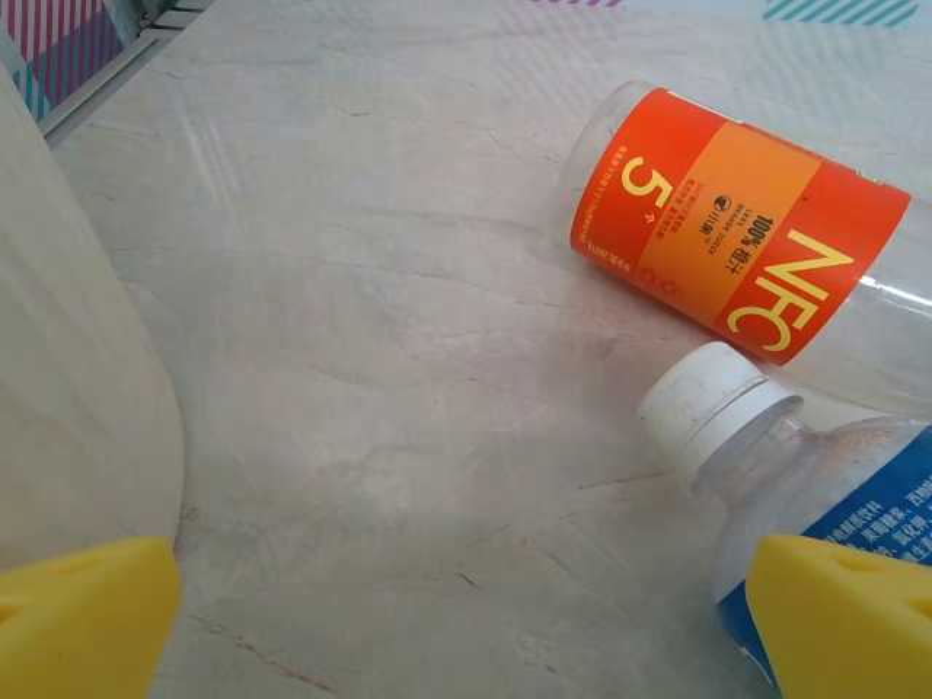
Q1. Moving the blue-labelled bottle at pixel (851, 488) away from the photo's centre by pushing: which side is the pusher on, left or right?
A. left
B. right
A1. A

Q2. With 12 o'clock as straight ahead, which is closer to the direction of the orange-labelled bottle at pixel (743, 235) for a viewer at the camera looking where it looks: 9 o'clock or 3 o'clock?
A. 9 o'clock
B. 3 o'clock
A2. B

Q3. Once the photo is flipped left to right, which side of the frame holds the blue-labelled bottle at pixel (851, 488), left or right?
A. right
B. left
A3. B

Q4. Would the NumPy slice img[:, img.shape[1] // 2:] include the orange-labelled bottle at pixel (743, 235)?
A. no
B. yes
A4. B

